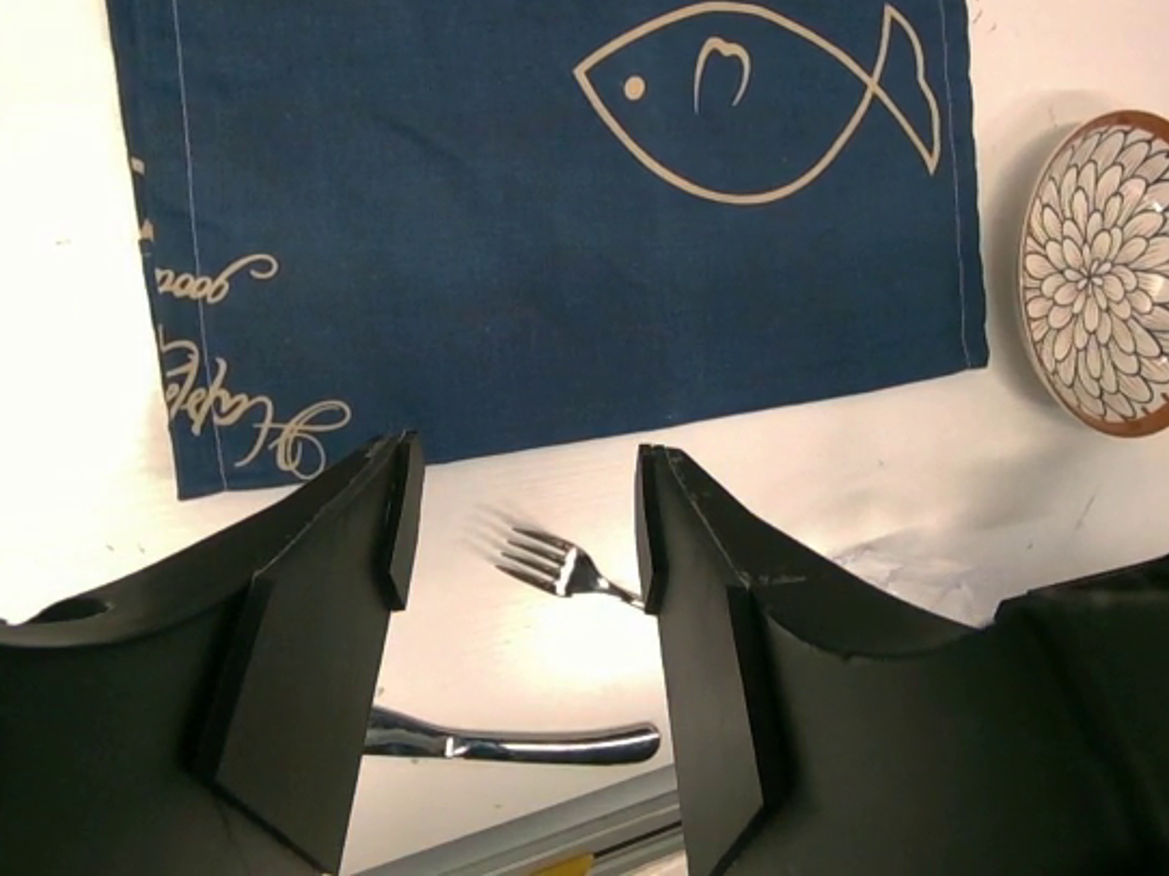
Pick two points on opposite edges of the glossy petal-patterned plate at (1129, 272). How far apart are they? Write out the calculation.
Real size: about 20.5 cm
Edge pixels: (1128, 111), (1128, 436)
Size in the image = 436 - 111 = 325 px
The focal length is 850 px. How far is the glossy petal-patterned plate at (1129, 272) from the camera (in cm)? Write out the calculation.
Distance = focal length * real size / size in the image = 850 * 20.5 / 325 = 53.6 cm
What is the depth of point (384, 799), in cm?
39.2
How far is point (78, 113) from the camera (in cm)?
33.5
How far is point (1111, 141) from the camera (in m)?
0.532
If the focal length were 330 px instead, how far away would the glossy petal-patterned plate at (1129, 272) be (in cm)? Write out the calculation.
Distance = focal length * real size / size in the image = 330 * 20.5 / 325 = 20.8 cm
